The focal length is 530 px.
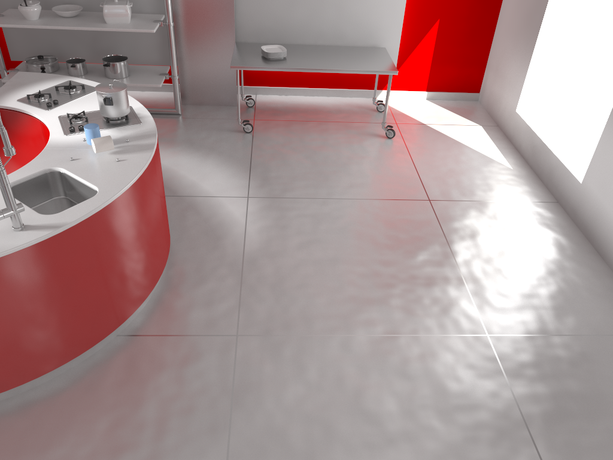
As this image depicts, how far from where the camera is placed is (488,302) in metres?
3.44

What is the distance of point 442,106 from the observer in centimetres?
605

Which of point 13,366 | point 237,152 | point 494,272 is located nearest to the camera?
point 13,366

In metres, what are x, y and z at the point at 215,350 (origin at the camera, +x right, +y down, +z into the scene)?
(-0.52, 0.68, 3.00)

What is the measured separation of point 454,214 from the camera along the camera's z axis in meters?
4.26

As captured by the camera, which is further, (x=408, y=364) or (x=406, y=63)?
(x=406, y=63)

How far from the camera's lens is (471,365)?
3.00m

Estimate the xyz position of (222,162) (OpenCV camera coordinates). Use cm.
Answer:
(-75, -61, 477)

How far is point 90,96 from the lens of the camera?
3613mm

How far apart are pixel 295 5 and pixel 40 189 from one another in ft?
11.2

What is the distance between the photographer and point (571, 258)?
152 inches

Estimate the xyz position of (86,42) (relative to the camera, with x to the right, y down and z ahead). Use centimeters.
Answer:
(-223, -190, 538)

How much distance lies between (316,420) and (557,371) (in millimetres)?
1413

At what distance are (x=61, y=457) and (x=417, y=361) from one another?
6.13 feet

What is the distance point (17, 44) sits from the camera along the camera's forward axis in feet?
17.6

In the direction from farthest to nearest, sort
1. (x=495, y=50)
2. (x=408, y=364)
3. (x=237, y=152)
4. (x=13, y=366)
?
(x=495, y=50)
(x=237, y=152)
(x=408, y=364)
(x=13, y=366)

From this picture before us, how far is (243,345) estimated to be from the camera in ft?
9.96

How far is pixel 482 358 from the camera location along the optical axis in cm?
305

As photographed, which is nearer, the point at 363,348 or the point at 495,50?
the point at 363,348

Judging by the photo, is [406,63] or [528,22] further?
[406,63]

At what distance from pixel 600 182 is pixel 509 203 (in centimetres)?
71

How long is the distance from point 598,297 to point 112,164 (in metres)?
3.17

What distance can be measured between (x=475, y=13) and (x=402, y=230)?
304 cm
